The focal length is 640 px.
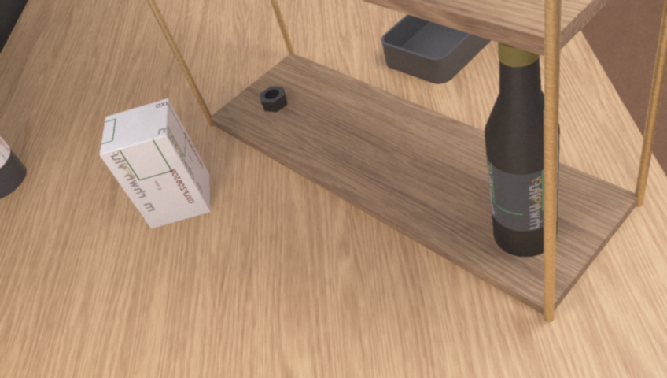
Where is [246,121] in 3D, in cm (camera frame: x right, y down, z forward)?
(-11.5, -8.9, 84.9)

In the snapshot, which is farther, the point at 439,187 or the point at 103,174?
the point at 103,174

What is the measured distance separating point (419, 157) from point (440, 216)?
9.2cm

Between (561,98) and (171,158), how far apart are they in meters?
0.456

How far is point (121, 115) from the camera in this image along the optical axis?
722 millimetres

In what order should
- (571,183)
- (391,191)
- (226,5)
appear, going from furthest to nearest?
(226,5) → (391,191) → (571,183)

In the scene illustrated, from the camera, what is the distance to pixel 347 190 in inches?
28.42

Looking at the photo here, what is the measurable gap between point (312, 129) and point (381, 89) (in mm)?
105

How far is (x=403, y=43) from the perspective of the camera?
0.898m

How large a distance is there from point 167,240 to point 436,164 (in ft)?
1.063

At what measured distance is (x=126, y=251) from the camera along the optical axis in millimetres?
757

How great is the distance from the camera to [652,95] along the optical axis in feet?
1.749

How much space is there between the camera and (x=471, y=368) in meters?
0.561

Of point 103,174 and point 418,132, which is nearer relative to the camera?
point 418,132

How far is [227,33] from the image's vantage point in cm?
103.6

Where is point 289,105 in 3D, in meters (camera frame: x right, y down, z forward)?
(-0.059, -0.111, 0.851)

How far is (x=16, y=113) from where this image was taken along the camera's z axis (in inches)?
40.32
